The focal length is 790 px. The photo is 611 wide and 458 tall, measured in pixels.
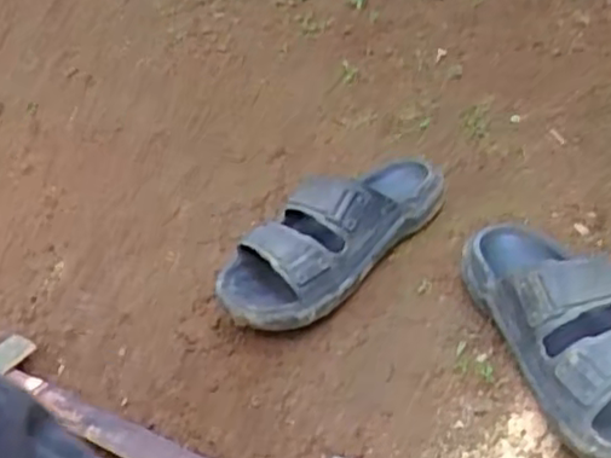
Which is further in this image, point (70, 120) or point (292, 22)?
point (292, 22)

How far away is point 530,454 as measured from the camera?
545mm

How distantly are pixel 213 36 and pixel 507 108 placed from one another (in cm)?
59.2

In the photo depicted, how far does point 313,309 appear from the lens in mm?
675

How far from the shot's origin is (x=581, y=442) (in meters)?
0.505

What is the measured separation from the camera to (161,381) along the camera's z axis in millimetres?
677

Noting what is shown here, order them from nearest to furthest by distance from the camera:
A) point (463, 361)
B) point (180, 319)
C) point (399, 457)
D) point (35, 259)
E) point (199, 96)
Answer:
point (399, 457) < point (463, 361) < point (180, 319) < point (35, 259) < point (199, 96)

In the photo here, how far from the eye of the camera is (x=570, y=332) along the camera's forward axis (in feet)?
1.808

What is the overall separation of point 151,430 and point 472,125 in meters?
0.549

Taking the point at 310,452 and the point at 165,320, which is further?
the point at 165,320

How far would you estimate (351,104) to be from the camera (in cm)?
105.4

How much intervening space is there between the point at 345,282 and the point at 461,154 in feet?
0.928

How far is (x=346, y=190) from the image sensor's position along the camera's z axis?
0.711 m

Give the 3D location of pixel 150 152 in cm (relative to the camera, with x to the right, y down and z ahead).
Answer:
(-20.8, -10.2, 107.3)

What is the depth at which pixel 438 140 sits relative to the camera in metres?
0.943

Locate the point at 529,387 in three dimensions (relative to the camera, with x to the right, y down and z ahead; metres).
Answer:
(0.171, 0.121, 0.597)

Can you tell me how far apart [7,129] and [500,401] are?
938mm

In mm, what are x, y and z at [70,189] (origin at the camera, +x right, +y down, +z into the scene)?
(-306, -52, 1046)

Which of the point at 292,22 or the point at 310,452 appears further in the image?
the point at 292,22

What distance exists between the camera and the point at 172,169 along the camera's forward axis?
1.024 metres

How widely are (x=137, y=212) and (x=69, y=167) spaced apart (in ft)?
0.710

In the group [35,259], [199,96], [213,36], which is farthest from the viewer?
[213,36]

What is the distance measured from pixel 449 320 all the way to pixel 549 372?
133 millimetres
